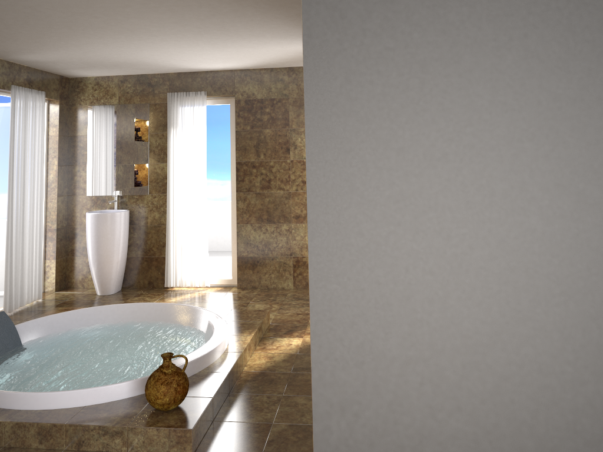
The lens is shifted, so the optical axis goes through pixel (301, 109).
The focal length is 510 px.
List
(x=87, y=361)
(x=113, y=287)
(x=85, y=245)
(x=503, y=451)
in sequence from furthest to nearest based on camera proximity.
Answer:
1. (x=85, y=245)
2. (x=113, y=287)
3. (x=87, y=361)
4. (x=503, y=451)

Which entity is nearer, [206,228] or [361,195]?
[361,195]

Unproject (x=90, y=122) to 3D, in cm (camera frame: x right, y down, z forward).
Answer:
(-253, 17, 613)

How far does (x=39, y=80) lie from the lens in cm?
565

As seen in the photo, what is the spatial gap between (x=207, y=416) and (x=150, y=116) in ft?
12.8

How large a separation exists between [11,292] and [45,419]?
2798mm

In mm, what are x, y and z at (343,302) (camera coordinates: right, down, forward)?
(154, 707, 1862)

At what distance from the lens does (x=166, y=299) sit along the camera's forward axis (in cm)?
534

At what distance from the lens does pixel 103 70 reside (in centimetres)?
580

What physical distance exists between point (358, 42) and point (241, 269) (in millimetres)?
4405

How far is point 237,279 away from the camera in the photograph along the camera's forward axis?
19.1ft

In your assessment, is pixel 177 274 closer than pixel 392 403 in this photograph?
No

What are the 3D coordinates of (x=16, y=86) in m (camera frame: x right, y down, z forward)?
(-2.91, -0.23, 5.20)

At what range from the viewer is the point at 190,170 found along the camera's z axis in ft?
19.3

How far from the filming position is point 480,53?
189 cm

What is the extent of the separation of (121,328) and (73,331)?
372mm

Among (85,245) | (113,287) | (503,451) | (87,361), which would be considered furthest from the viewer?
(85,245)

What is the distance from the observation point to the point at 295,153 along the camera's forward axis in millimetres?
5782

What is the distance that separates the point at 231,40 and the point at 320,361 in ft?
10.4

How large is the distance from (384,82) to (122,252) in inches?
185

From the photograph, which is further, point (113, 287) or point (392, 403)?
point (113, 287)

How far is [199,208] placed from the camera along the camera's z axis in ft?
19.1

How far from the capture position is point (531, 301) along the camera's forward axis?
1.78 metres
